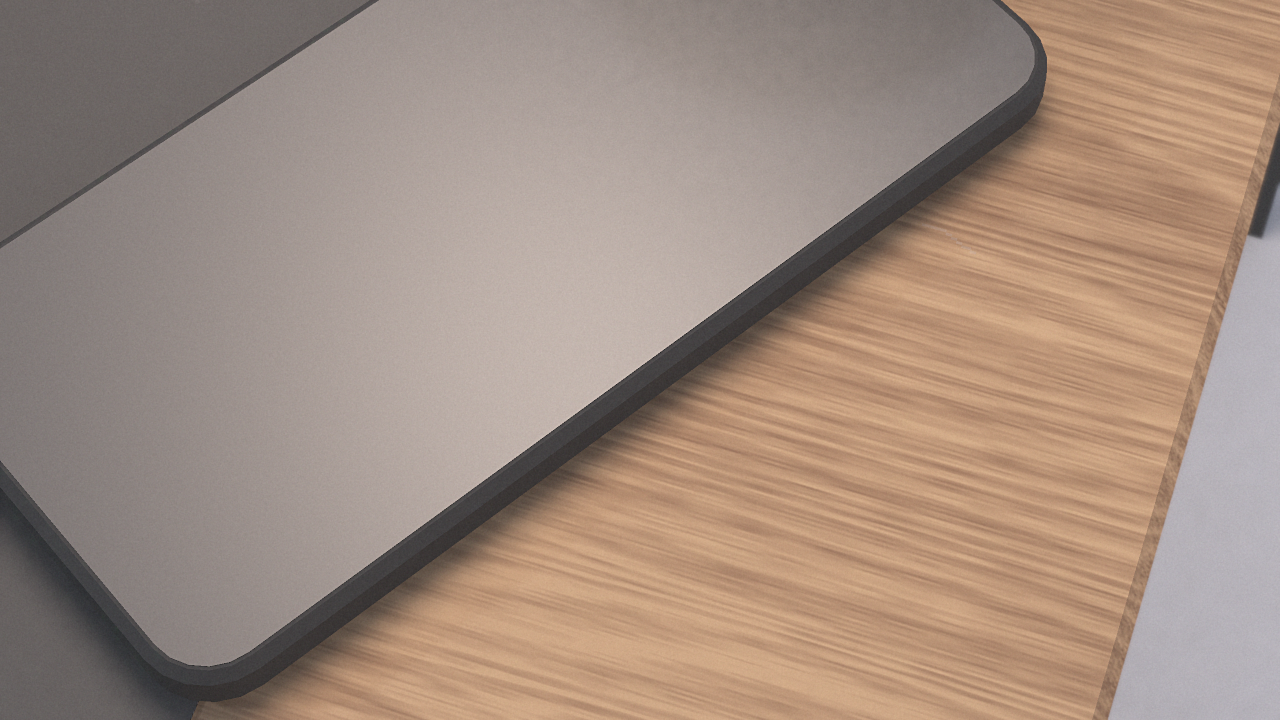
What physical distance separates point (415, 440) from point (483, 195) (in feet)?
0.131

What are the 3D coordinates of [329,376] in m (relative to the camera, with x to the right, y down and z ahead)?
(-0.042, 0.002, 0.418)

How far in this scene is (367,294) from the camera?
0.424m

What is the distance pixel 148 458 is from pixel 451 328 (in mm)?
45

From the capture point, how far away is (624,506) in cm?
41.7

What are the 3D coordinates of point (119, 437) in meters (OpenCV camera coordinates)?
(-0.070, 0.010, 0.413)

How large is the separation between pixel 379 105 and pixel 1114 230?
0.106 meters

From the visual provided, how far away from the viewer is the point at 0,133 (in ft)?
1.472

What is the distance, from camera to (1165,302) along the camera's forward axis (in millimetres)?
433

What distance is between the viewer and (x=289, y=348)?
0.420 meters

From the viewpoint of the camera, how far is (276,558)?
0.404 m

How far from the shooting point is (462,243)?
429mm

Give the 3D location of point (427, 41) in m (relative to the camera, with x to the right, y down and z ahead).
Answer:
(-0.031, -0.046, 0.446)

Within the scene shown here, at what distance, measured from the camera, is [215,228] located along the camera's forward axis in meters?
0.430

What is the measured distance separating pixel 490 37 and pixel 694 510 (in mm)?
79

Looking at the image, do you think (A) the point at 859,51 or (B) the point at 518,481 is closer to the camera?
(B) the point at 518,481

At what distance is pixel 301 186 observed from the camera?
0.434 meters

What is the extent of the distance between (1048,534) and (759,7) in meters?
0.090

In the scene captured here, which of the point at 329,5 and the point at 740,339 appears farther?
the point at 329,5

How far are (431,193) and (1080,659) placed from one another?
11.1 cm
